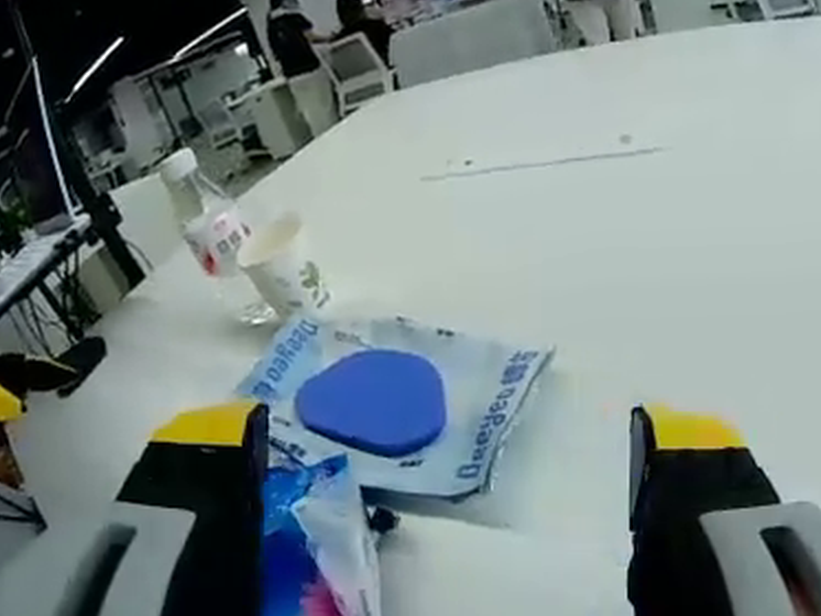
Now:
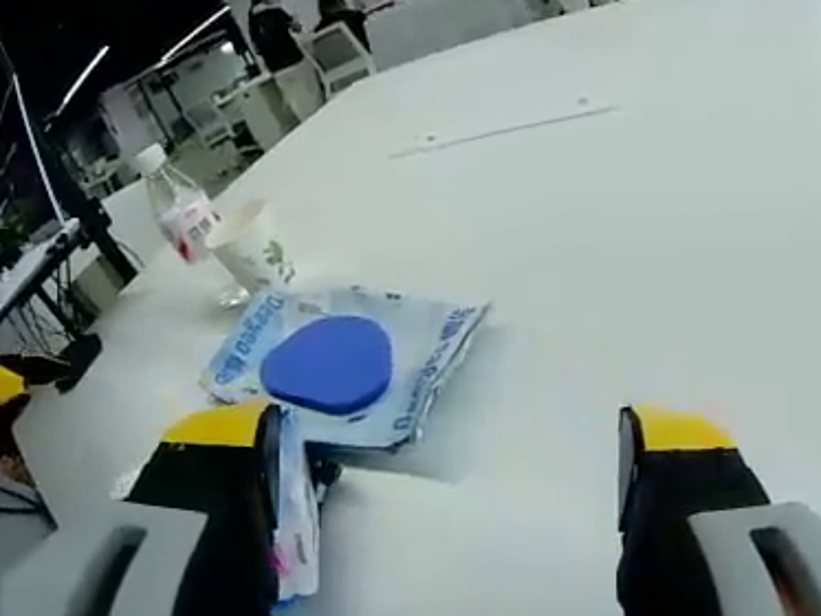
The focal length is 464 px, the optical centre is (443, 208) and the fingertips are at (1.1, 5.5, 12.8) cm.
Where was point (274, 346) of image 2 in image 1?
[310, 376]
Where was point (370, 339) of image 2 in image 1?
[421, 377]
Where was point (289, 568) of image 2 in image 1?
out of view
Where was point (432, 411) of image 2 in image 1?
[502, 461]
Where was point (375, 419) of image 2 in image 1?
[432, 464]
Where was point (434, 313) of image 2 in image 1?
[492, 354]
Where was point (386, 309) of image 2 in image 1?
[436, 345]
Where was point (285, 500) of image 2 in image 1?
[337, 543]
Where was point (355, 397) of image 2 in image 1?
[408, 439]
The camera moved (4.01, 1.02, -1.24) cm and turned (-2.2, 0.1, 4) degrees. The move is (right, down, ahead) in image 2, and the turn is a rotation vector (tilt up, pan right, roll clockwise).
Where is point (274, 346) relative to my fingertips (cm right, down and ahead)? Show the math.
Same point in image 1: (310, 376)
Lens distortion: too large to triangulate
Estimated depth ≈ 32.9 cm
Right of the camera ≈ -13.1 cm
Down from the camera ≈ 10.6 cm
Offset = (right, down, depth) − fingertips = (-13.1, 10.6, 32.9) − (1.1, 5.5, 12.8) = (-14.2, 5.1, 20.1) cm
Between the fingers? no
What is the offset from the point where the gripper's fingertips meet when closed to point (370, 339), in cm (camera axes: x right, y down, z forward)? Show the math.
Same point in image 1: (421, 377)
Lens distortion: small
With the camera's turn undone = (421, 377) rotated by (2.2, -0.1, -4) degrees = (432, 358)
Shift in x = 432 − 370 = 62 px
Pixels from centre = 432 − 443 = -11 px
Depth = (focal length × move right − pixels from centre × move ahead) / shift = (464 × 4.01 − (-11) × (-1.24)) / 62 = (1860.64 − 13.64) / 62 = 1847 / 62 = 29.8 cm
Right of the camera ≈ -4.9 cm
Down from the camera ≈ 8.8 cm
Offset = (right, down, depth) − fingertips = (-4.9, 8.8, 29.8) − (1.1, 5.5, 12.8) = (-6.0, 3.3, 17.0) cm
Between the fingers? no
